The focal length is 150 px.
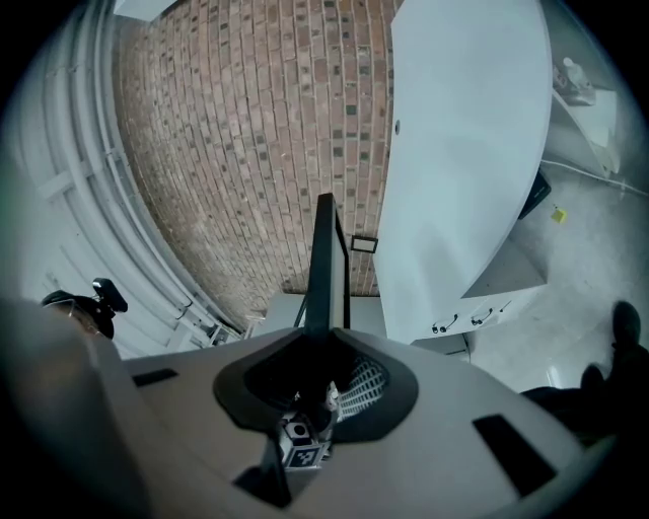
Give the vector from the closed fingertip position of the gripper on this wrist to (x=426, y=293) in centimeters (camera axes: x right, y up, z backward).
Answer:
(27.9, -4.6, -24.4)

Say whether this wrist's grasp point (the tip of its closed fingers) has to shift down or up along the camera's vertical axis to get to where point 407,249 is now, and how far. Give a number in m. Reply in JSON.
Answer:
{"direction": "up", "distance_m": 0.073}

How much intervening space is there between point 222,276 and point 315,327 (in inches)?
60.66

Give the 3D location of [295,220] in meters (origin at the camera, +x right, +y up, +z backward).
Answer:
(-0.155, 0.204, -0.860)

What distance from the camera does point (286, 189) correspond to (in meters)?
0.739

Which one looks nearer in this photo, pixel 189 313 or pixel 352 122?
pixel 352 122

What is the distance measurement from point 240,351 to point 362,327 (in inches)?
41.87

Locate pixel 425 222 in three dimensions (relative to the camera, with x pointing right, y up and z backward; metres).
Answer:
(0.273, 0.088, -0.357)

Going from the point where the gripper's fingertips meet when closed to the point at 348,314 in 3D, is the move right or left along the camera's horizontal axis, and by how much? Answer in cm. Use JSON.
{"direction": "right", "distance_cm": 3.8}

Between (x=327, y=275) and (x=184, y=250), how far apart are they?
5.387ft

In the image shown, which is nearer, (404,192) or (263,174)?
(404,192)

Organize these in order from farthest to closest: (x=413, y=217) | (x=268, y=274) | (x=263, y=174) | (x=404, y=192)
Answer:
(x=268, y=274)
(x=263, y=174)
(x=404, y=192)
(x=413, y=217)

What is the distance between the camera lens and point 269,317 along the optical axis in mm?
1068

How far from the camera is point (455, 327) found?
1.605ft

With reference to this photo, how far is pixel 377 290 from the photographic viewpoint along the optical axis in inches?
47.58

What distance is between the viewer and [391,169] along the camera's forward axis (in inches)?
22.74

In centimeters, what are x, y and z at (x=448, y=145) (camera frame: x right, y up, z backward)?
(26.1, 22.8, -22.1)

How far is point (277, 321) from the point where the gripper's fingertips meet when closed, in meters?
1.081

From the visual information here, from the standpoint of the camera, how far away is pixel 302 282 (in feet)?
4.032

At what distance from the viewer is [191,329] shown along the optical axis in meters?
1.349

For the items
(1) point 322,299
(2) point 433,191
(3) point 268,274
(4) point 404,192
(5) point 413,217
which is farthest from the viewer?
(3) point 268,274

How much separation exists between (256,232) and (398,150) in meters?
0.887

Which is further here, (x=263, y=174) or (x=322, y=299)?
(x=263, y=174)

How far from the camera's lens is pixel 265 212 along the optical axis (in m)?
0.837

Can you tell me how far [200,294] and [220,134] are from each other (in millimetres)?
1906

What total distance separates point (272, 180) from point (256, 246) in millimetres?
487

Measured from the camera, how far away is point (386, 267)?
0.693 metres
